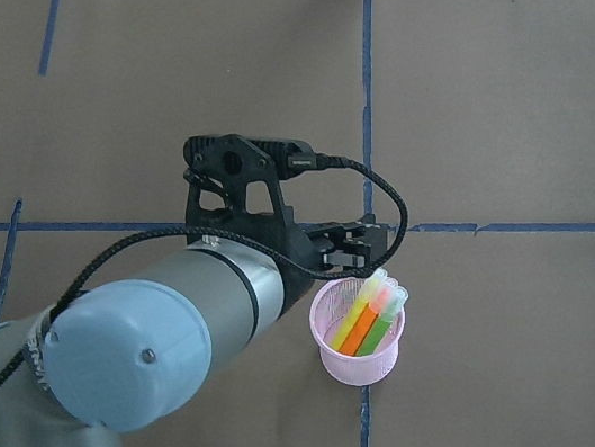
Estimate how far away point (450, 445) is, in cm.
81.1
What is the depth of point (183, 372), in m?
0.42
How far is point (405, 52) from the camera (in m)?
0.98
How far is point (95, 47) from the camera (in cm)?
97.8
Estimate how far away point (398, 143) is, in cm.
93.8
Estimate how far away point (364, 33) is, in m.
0.99
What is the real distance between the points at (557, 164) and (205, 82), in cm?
44.1
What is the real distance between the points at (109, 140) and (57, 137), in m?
0.06
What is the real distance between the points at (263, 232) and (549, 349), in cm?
42.6
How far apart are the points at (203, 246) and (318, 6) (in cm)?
64.1
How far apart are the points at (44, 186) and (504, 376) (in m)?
0.57
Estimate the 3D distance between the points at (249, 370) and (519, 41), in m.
0.53
